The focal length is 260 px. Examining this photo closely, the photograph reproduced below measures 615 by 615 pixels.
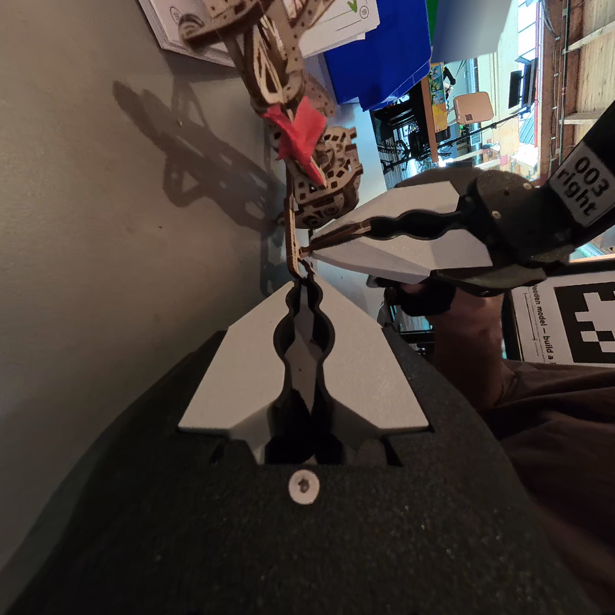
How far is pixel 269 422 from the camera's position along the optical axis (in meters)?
0.069

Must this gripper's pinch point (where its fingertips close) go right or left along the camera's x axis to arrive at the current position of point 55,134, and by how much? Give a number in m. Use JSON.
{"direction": "left", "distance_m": 0.074}

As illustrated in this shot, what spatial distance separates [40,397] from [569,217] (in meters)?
0.262

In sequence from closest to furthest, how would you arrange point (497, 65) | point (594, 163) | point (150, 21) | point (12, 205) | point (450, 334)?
point (12, 205), point (150, 21), point (594, 163), point (450, 334), point (497, 65)

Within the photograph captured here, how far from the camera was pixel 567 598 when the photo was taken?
4.1cm

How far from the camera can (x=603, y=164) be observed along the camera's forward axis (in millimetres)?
133

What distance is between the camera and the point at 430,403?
0.070 m

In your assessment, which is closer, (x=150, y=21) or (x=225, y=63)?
(x=150, y=21)

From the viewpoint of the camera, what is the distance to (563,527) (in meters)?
0.191

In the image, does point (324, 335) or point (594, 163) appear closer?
point (324, 335)

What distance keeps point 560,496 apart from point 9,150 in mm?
363

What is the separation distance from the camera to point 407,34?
0.249 m

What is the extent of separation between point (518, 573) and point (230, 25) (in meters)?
0.148

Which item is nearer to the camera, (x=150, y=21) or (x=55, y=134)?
(x=55, y=134)

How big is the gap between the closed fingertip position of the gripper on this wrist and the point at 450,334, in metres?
0.183

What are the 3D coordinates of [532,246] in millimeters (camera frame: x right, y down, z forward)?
(131, -36, 150)

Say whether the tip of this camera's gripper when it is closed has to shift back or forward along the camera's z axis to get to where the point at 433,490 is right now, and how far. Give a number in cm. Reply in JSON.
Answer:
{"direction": "back", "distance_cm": 10.3}

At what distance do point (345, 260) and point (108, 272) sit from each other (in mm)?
103

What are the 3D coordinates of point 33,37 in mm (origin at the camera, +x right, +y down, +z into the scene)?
(-78, -77, 74)

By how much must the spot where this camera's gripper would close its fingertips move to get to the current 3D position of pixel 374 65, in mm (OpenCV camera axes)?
(71, -242, 121)

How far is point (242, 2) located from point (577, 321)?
2.089ft

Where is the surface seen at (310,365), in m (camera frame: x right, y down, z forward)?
(0.002, 0.042, 0.185)

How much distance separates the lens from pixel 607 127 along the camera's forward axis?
0.127 m

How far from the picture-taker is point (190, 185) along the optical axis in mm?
115

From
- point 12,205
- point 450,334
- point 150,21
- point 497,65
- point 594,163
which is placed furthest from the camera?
point 497,65

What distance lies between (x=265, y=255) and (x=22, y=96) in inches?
4.06

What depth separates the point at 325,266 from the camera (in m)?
0.228
